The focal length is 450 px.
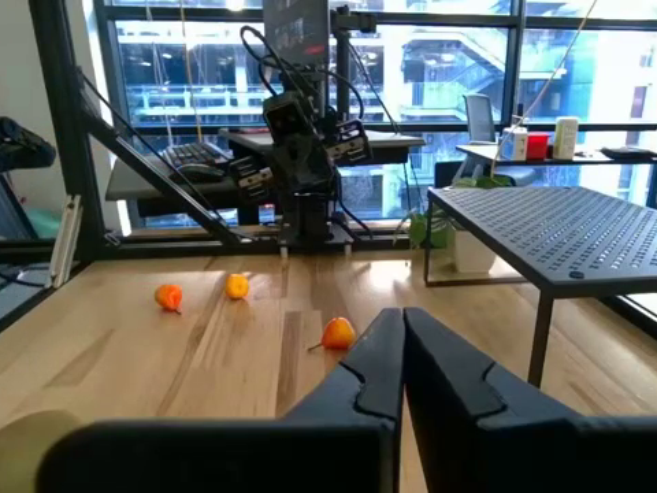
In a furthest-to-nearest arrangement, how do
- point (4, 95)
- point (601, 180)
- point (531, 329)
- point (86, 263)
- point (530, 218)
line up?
point (601, 180)
point (4, 95)
point (86, 263)
point (531, 329)
point (530, 218)

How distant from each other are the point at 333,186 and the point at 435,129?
3.061 meters

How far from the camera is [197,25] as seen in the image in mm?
3237

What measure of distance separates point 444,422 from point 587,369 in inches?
17.10

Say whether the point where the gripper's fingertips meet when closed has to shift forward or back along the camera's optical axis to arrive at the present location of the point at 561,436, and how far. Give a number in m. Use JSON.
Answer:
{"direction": "back", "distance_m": 0.072}

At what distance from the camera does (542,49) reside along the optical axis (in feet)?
10.864

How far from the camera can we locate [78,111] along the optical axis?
0.679 m

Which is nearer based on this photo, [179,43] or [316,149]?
[316,149]

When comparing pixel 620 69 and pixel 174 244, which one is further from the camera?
pixel 620 69

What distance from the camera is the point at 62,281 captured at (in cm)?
65.0

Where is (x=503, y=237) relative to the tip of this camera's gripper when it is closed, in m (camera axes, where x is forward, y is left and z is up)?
(0.269, -0.132, 0.026)

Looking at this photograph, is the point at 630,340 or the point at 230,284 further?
the point at 230,284

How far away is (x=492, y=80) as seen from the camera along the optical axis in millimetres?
3400

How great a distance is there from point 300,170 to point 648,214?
0.392 metres

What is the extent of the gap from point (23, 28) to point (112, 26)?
2.294ft

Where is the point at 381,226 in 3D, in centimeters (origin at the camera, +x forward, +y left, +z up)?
(82.9, -10.1, 3.7)

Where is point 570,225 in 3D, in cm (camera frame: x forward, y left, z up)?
(39.7, -22.6, 2.0)

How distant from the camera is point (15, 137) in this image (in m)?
0.880

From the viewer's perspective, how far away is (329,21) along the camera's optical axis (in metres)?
1.054

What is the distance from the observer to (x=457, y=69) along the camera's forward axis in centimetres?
339.6

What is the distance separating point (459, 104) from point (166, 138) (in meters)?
2.292

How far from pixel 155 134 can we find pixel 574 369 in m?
3.587

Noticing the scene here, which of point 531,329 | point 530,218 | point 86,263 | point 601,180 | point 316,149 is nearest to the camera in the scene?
point 530,218

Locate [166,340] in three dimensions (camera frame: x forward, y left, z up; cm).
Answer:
(50.0, 17.5, -10.2)

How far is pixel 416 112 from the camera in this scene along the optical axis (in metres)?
3.520

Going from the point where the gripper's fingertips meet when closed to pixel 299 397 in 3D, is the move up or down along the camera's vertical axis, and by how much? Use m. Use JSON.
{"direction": "down", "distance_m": 0.115}

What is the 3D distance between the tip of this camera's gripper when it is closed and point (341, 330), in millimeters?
365
